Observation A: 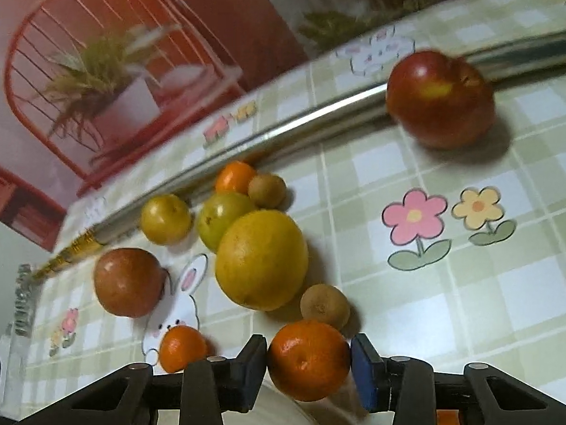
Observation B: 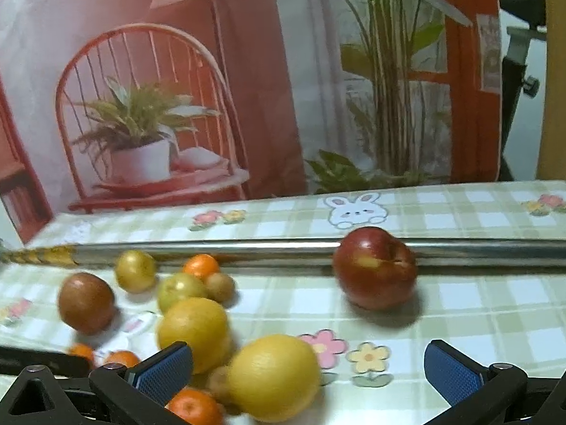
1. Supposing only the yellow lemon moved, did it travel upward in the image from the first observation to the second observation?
no
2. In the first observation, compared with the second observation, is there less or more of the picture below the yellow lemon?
more
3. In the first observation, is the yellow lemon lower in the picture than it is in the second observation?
no
